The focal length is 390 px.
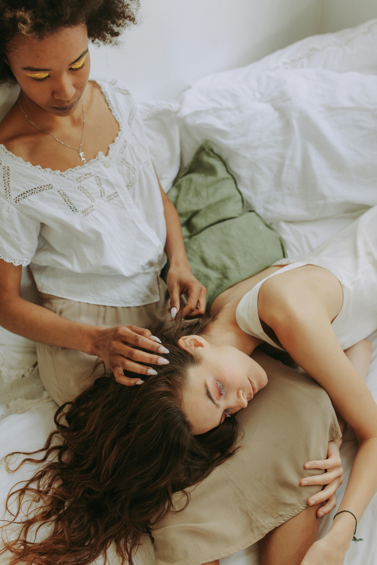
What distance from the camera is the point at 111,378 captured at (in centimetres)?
111

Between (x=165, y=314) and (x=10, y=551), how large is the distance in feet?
2.55

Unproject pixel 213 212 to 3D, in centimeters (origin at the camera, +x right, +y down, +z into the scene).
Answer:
(10, -27, 151)

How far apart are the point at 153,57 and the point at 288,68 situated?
0.60 meters

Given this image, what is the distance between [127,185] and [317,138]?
29.6 inches

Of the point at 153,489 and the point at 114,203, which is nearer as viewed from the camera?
the point at 153,489

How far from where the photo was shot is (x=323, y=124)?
4.82ft

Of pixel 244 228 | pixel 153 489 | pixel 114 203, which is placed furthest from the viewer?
pixel 244 228

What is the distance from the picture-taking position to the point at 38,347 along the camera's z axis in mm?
1264

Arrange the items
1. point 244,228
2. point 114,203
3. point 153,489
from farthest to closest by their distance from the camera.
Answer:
point 244,228
point 114,203
point 153,489

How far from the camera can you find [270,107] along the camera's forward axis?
1537 mm

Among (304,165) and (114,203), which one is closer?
(114,203)

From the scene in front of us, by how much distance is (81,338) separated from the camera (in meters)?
1.08

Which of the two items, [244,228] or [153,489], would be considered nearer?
[153,489]

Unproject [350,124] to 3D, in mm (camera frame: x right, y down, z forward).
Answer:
(614, -599, 1468)

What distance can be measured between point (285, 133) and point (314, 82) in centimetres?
24

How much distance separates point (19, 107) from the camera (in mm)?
1106

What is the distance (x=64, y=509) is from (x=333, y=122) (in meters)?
1.55

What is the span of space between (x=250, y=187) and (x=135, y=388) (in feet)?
3.10

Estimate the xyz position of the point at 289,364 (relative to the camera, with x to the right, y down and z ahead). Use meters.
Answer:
(0.33, 0.27, 1.27)

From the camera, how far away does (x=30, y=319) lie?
1.13 meters

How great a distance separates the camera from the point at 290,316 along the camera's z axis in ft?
3.37

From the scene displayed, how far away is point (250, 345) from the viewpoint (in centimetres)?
120
